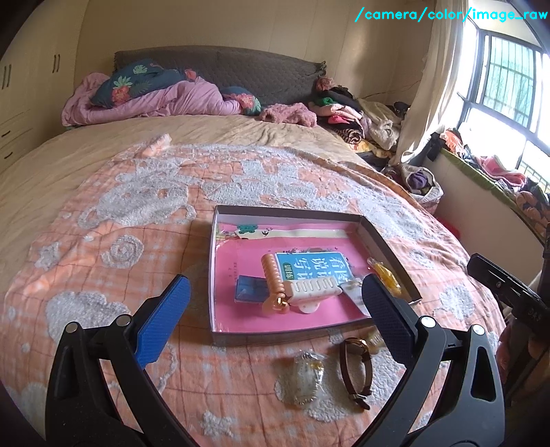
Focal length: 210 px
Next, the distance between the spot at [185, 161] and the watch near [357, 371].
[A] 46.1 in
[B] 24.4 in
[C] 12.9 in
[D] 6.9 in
B
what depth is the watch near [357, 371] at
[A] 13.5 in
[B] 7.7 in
B
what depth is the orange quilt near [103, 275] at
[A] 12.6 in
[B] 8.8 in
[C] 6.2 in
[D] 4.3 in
B
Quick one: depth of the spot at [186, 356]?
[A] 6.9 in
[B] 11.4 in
A
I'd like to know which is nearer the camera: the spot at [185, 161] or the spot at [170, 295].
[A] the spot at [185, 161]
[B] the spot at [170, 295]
B
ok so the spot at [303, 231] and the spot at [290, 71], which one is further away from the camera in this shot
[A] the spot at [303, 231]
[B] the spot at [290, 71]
B
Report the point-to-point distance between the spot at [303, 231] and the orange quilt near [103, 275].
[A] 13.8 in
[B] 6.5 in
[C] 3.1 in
A
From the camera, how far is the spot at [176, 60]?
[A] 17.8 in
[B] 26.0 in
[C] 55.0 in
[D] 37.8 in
C
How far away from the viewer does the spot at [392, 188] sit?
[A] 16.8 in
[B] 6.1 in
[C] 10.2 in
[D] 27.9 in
D
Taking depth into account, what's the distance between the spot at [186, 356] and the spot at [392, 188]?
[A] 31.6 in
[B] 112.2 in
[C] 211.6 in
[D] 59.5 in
A
